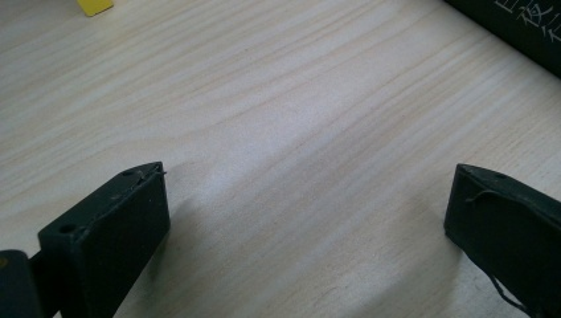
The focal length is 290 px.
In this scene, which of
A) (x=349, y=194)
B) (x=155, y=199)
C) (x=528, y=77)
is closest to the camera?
(x=155, y=199)

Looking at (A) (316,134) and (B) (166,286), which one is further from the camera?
(A) (316,134)

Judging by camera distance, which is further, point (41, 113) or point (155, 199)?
point (41, 113)

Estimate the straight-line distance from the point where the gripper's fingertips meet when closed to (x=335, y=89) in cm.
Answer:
4.0

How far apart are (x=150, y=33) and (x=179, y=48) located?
0.74 inches

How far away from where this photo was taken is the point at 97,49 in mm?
133

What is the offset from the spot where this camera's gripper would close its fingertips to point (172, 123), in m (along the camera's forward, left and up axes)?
(0.001, 0.053, 0.022)

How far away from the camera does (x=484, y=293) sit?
86 millimetres

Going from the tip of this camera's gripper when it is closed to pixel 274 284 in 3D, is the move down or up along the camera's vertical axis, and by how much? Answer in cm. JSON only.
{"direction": "down", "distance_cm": 3.1}

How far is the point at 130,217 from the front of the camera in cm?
6.6

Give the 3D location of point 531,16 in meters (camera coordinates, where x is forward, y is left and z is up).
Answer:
(0.119, -0.105, 0.060)

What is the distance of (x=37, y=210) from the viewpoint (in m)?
0.100

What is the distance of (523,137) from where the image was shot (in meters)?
0.109

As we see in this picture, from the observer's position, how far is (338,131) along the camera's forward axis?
0.112m

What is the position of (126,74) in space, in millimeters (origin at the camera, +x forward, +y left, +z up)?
(126, 68, 37)

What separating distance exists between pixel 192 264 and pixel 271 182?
0.037 meters

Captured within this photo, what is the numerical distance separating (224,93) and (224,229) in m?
0.057

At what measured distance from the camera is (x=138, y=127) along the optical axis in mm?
114

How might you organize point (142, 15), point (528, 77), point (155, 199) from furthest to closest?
point (142, 15) > point (528, 77) > point (155, 199)

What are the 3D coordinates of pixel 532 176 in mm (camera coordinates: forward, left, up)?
(102, -90, -6)

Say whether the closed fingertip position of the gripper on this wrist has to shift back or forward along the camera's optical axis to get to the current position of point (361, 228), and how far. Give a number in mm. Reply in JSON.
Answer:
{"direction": "back", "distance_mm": 18}

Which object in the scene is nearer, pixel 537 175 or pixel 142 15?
pixel 537 175

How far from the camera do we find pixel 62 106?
119 mm

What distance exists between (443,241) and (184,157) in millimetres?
95

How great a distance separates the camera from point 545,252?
0.057 metres

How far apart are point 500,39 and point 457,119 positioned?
0.055 m
